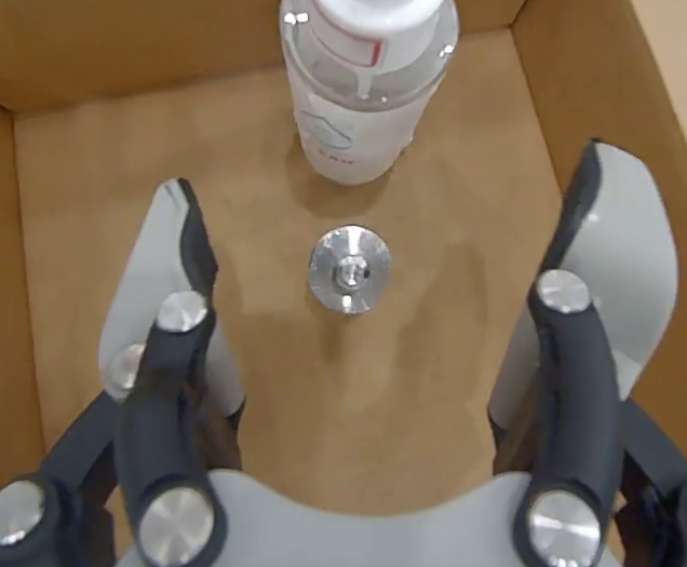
<question>closest to cam between the spot at (30, 136) and the spot at (568, 321)?</question>
<answer>the spot at (568, 321)</answer>
<question>Checking: how far is the spot at (459, 262) from my camera right now (centimetres)?</question>
<answer>approx. 20.1 cm</answer>
<question>camera to the spot at (69, 55) distance pls
In centimetres, please.</question>
<answer>approx. 16.7 cm</answer>
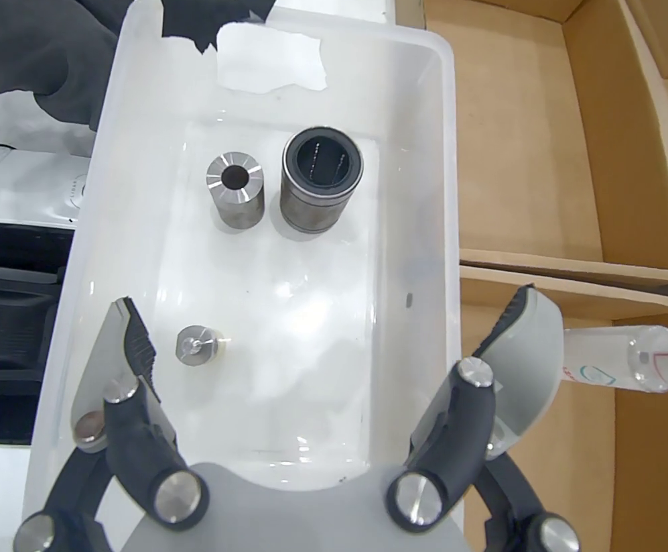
<question>closest to cam between the small white bottle at (651, 363) and the white label at (269, 64)?</question>
<answer>the small white bottle</answer>
<question>Checking: how far is the small stud at (197, 347) from my camera right now (centimetres)?</question>
<answer>approx. 19.0 cm</answer>
<question>camera to the steel bushing at (234, 188) distance pls
In centimetres, please.</question>
<answer>approx. 22.1 cm</answer>
